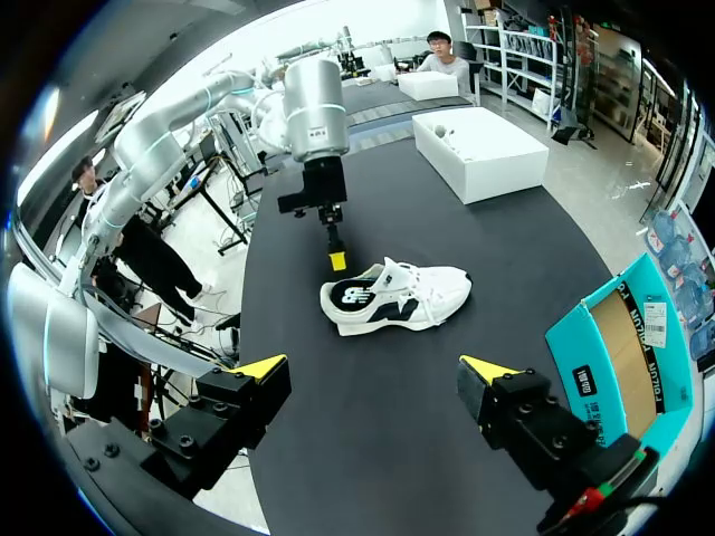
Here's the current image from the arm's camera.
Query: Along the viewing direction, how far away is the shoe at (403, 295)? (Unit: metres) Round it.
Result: 0.41 metres.
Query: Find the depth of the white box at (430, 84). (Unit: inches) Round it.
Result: 42 inches.
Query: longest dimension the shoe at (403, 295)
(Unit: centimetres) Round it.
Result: 28 centimetres.
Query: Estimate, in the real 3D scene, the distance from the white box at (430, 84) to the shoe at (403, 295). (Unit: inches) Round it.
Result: 56 inches.
